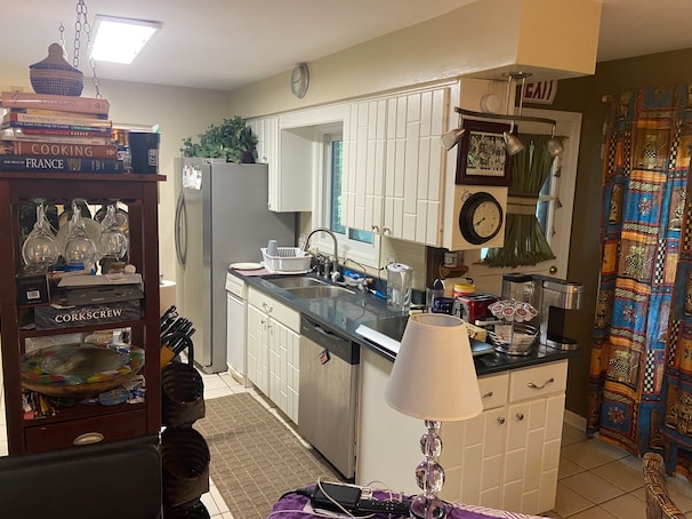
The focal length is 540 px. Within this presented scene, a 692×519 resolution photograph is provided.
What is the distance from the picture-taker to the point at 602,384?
11.7ft

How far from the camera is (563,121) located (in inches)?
143

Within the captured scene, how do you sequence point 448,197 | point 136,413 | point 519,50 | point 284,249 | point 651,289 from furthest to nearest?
point 284,249 → point 651,289 → point 448,197 → point 519,50 → point 136,413

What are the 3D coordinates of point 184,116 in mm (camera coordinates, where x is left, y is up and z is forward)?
(1600, 1419, 5358)

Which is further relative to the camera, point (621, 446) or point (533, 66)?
point (621, 446)

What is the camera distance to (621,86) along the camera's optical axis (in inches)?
135

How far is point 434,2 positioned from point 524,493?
235cm

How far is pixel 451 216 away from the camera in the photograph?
270 cm

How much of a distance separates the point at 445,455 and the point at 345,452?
749 mm

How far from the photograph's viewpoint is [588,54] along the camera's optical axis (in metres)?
2.42

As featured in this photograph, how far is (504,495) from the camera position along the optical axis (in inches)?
102

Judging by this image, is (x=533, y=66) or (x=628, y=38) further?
(x=628, y=38)

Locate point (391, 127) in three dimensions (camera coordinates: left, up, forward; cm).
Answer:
(-25, 74, 307)

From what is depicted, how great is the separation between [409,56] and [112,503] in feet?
7.96

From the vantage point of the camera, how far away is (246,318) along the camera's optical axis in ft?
14.0

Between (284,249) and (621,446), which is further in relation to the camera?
(284,249)

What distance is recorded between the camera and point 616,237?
3.40 meters

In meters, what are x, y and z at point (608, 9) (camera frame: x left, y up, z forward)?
(-1.17, 1.11, 2.43)

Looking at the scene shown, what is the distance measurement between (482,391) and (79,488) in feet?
5.37

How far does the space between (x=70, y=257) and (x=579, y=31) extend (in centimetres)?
222

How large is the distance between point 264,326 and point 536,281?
198 centimetres

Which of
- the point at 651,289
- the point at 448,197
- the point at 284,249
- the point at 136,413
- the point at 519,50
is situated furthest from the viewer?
the point at 284,249

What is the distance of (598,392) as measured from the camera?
3.57m
